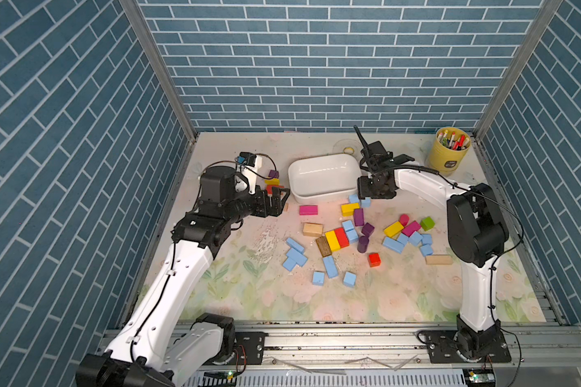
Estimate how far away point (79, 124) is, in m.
0.690
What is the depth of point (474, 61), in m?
1.021
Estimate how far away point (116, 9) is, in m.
0.830
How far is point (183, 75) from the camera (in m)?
1.058
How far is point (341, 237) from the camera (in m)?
0.931
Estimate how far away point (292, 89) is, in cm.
110.7
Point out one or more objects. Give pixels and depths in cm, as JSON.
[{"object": "yellow pen cup", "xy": [451, 144], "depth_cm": 106.8}, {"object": "red cube block", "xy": [375, 259], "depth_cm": 88.3}, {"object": "blue cube", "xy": [350, 279], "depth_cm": 83.9}, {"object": "natural wood plank block", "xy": [432, 260], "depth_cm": 89.7}, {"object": "dark wood block", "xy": [323, 246], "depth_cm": 91.7}, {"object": "blue long block", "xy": [332, 270], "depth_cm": 87.5}]
